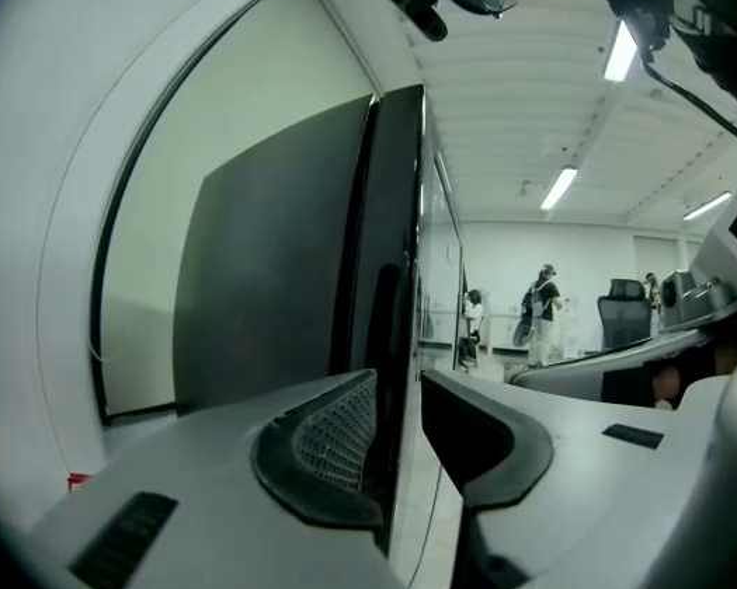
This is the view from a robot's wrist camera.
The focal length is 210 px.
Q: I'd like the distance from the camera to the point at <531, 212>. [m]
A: around 3.348 metres
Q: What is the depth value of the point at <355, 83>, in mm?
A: around 1151 millimetres
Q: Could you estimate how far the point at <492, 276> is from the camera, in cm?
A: around 370.8 centimetres
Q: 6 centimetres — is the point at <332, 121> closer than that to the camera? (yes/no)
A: no
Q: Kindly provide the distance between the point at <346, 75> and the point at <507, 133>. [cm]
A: around 215.8 centimetres
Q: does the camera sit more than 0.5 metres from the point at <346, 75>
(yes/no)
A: yes
